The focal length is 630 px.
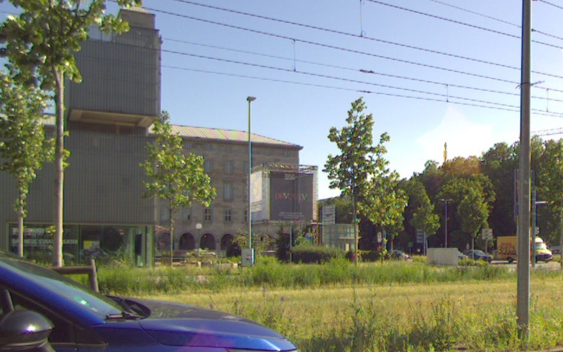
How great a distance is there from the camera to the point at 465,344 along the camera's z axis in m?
7.49

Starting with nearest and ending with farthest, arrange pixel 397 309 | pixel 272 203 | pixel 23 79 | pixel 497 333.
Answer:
pixel 23 79 < pixel 497 333 < pixel 397 309 < pixel 272 203

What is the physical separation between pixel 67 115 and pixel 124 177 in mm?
5752

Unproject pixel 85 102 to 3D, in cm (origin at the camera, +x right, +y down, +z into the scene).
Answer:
(-1056, -373, 3672)

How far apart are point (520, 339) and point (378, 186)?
99.4 feet

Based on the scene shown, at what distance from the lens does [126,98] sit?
123ft

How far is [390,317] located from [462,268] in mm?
11666

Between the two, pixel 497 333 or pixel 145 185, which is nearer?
pixel 497 333

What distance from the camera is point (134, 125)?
134ft

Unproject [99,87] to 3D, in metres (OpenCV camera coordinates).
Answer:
(-9.87, -4.60, 37.01)

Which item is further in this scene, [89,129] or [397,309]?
[89,129]

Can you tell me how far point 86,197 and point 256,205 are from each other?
23438 millimetres

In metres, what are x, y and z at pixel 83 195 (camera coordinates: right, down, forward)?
(-10.66, 1.11, 36.13)

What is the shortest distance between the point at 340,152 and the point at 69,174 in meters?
20.1

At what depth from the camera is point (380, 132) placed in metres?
21.3

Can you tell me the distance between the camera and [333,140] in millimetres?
20920

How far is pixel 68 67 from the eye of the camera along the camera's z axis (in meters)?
7.29

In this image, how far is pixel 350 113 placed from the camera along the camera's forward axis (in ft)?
68.6

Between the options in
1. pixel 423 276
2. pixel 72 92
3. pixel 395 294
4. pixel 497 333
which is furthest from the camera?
pixel 72 92

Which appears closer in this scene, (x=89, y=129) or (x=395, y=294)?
(x=395, y=294)

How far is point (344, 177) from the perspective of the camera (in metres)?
21.2

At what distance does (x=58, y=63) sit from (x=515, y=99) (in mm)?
5719

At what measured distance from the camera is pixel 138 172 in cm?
3727
